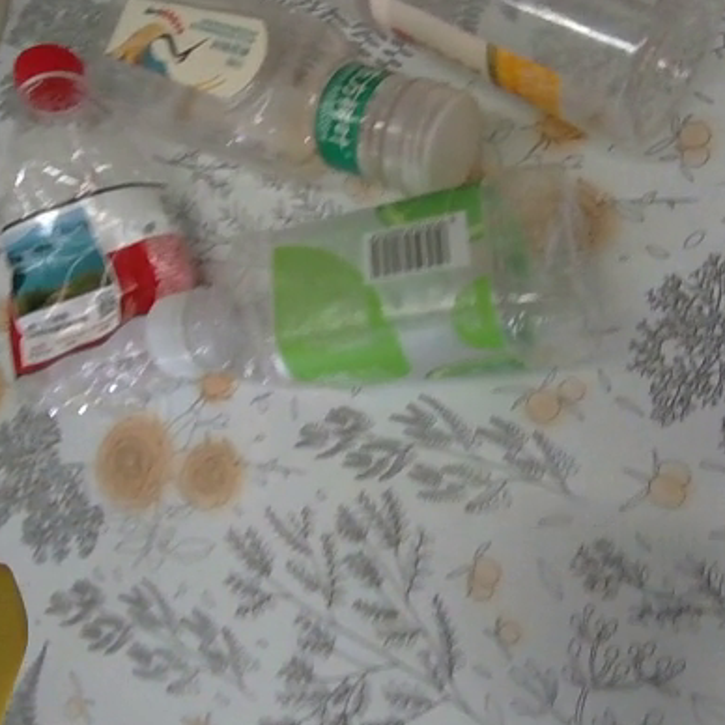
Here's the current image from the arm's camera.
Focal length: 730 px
Turning the photo upside down by flipping it top to bottom, on which side would the red-capped bottle at (83, 290) appear, left or right?
left
Slicing the image top to bottom at a point between the red-capped bottle at (83, 290) and the white-and-green-labelled bottle at (279, 96), would the red-capped bottle at (83, 290) be in the left or right half?
left
In a mirrored copy of this image, which would be further left, the white-and-green-labelled bottle at (279, 96) or the green-labelled bottle at (393, 290)?
the green-labelled bottle
